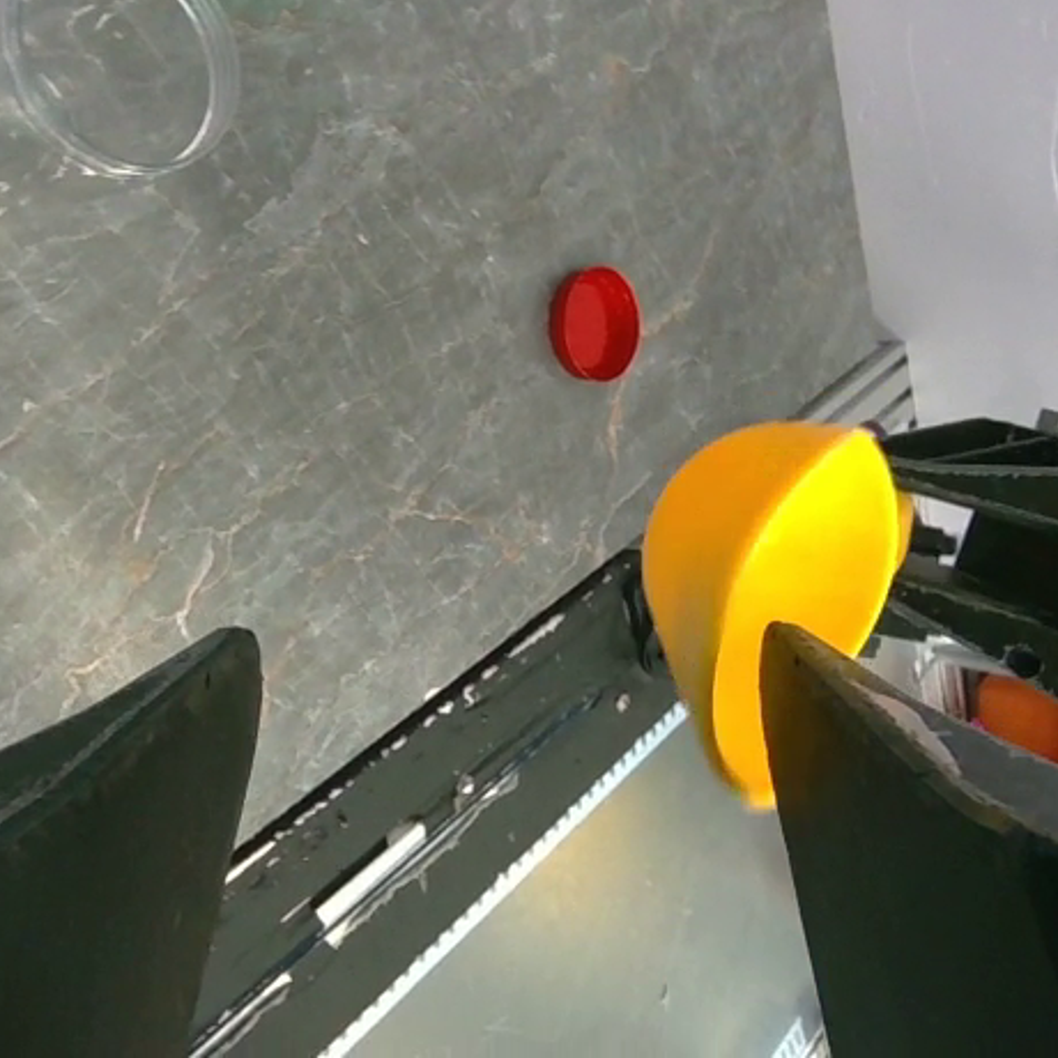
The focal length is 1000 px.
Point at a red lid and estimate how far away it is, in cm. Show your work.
Location: (592, 311)
Endpoints: (594, 267), (594, 380)
Apparent span = 380 - 267 = 113 px
Real span: about 6.3 cm
Distance from the camera = focal length * real span / apparent span = 1000 * 6.3 / 113 = 55.8 cm
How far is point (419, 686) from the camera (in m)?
0.51
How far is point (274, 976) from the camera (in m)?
0.46
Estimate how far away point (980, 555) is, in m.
0.30
